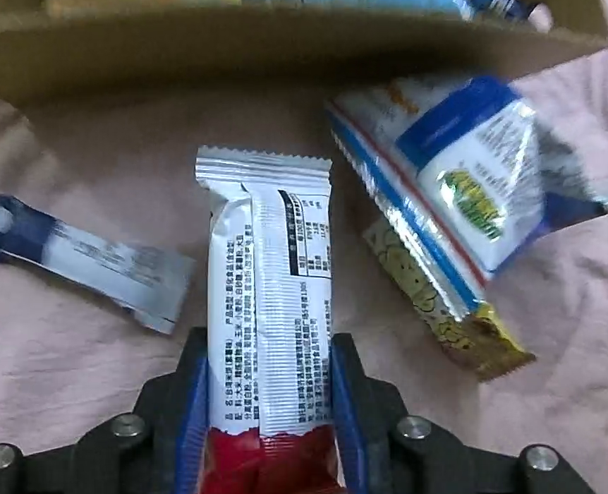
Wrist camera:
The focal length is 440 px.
Q: I need the actual distance from pixel x=296, y=483 to pixel x=196, y=233, not the on-screen one. Answer in millimetres. Format: JSON
A: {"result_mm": 107}
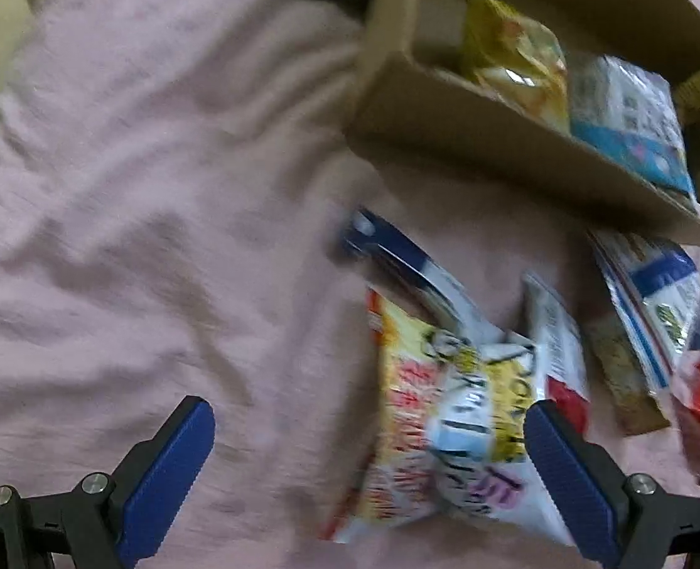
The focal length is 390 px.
Q: I need the actual distance from pixel x=368, y=51 to pixel x=236, y=137, not the on-screen one. Answer in millimetres. Format: JSON
A: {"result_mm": 80}
